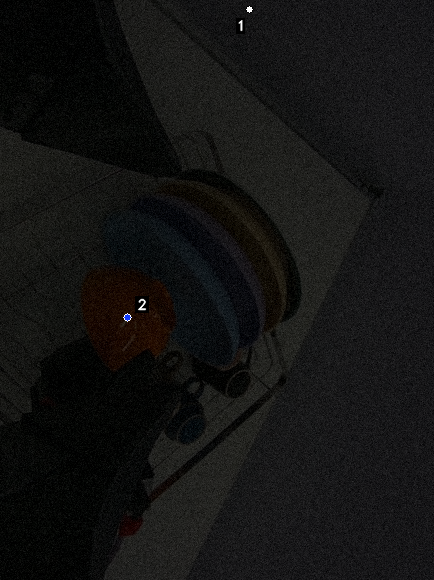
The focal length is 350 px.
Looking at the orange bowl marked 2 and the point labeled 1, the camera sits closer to the orange bowl marked 2.
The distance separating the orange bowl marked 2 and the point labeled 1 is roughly 360 millimetres.
